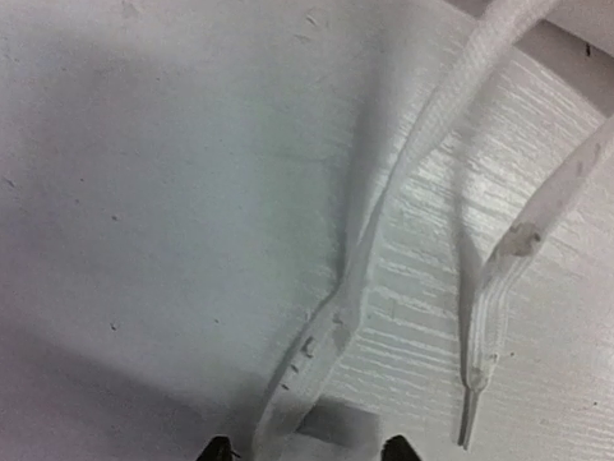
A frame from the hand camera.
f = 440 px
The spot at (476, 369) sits 10 cm from the camera.
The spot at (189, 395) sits 9 cm from the camera.
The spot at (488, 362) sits 10 cm from the camera.
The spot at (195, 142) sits 8 cm from the camera.
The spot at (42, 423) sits 9 cm from the camera.
